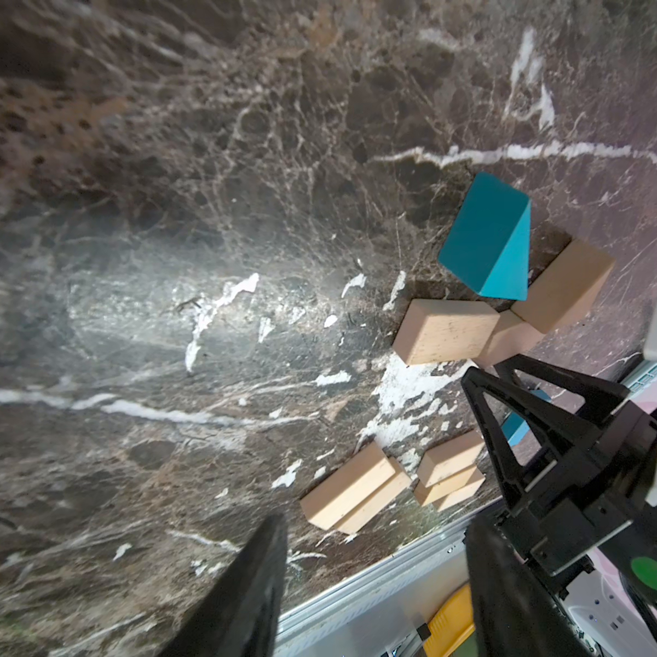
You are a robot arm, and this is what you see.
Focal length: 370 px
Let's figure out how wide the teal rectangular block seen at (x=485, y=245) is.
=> 3.4 cm
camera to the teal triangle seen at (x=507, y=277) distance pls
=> 15.9 cm
